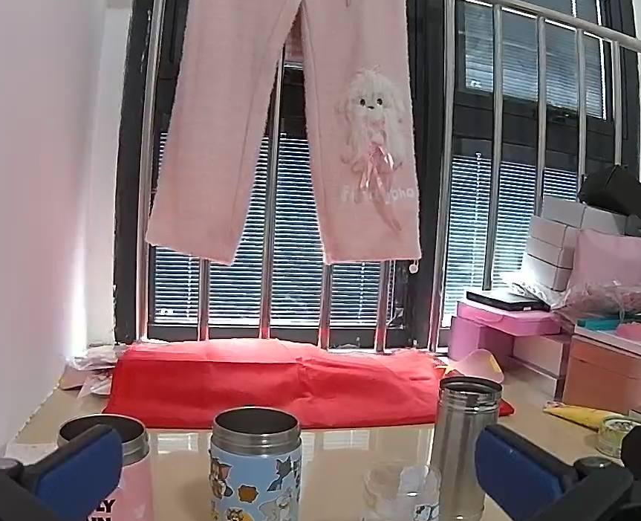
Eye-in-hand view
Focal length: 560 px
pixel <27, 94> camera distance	0.66 metres
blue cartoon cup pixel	<256, 485>
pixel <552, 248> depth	1.14 metres
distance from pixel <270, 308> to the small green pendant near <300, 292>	not in this picture
